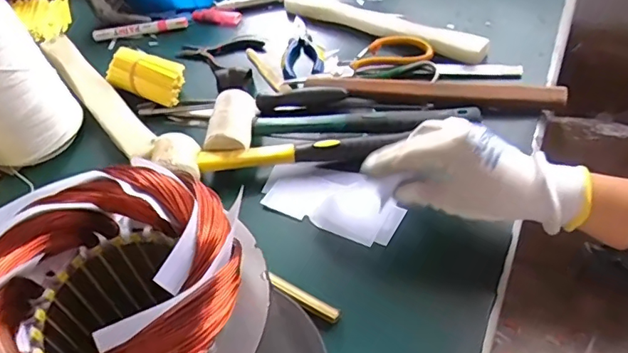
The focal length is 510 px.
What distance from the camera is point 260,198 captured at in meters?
0.516

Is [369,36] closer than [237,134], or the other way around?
[237,134]

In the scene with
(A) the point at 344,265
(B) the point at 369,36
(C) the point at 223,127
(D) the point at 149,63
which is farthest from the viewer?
(B) the point at 369,36

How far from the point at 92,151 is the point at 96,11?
0.996 feet

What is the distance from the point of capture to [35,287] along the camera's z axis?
0.282 meters

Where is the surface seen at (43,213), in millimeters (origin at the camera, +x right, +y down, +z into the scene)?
(-144, 19, 273)

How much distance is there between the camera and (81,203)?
279 mm

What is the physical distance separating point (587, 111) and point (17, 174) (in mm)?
1353

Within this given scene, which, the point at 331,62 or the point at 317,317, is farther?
the point at 331,62

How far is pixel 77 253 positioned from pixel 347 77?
0.391 m

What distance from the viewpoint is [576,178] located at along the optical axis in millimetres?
396

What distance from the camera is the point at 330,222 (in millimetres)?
485

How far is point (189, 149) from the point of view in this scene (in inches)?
20.74

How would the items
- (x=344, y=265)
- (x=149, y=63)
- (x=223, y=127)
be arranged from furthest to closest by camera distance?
(x=149, y=63) > (x=223, y=127) > (x=344, y=265)

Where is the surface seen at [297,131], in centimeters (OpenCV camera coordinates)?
(-1.8, -4.9, 55.9)

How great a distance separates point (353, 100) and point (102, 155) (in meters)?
0.298

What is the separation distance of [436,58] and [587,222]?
295 mm

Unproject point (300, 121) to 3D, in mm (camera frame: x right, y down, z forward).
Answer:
(-15, -60, 555)

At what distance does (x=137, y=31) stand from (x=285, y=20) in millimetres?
227

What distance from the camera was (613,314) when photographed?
1.190 metres

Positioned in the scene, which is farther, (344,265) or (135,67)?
(135,67)

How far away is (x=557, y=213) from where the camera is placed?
394 mm

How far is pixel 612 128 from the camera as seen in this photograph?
0.960 m
